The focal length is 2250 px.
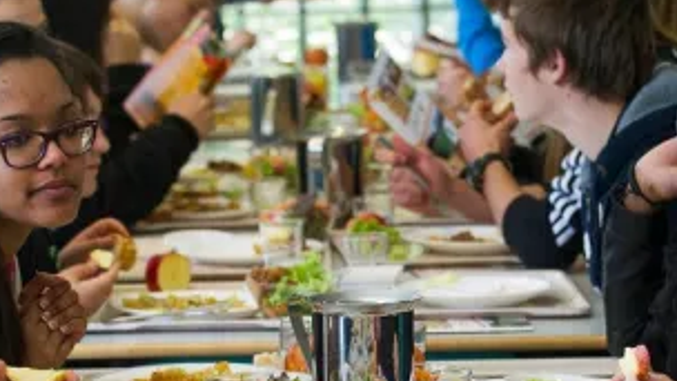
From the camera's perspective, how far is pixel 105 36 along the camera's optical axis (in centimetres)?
587

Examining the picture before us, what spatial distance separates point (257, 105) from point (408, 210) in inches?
51.6

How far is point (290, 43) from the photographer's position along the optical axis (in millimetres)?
11755

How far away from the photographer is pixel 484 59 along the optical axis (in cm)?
707

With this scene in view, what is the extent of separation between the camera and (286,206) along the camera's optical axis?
214 inches

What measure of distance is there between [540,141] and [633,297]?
249 centimetres

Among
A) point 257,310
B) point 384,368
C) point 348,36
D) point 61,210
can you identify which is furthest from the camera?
point 348,36

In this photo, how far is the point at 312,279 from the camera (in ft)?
14.2

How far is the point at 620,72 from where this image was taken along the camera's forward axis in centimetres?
445

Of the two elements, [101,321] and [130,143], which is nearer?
[101,321]

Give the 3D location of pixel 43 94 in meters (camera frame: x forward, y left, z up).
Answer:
(3.65, 0.47, 0.15)

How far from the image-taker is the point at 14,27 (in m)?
3.66

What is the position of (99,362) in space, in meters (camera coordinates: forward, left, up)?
(4.23, 0.45, -0.32)

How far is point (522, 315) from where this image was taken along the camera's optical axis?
4.25 m

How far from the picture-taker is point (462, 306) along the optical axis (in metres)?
4.36

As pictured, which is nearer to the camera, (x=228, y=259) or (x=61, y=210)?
(x=61, y=210)

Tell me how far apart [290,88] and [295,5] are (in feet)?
15.3

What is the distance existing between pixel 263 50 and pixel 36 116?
788cm

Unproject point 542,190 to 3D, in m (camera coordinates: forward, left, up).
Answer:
(5.64, -0.51, 0.00)

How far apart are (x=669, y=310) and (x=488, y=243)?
143 centimetres

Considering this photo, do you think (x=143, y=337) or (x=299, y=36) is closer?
(x=143, y=337)

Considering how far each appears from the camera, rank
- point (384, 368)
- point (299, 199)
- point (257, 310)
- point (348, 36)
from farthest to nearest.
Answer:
point (348, 36)
point (299, 199)
point (257, 310)
point (384, 368)

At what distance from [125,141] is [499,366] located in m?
2.51
